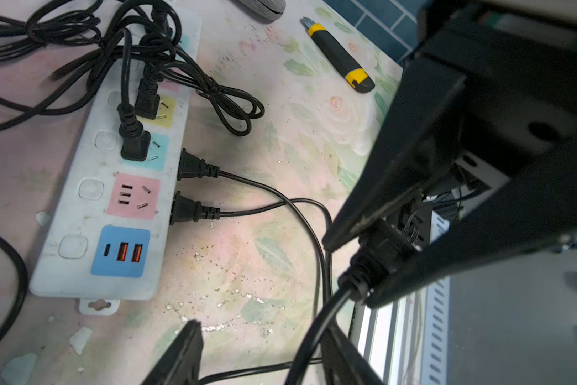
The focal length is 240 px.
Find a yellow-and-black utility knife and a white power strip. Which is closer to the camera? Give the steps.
Yellow-and-black utility knife: pixel (338, 56), depth ≈ 39.6 cm
White power strip: pixel (84, 216), depth ≈ 17.5 cm
Comparison: 17.5 < 39.6
Answer: white power strip
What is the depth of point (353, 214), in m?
0.095
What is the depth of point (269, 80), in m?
0.334
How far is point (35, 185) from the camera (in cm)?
19.5
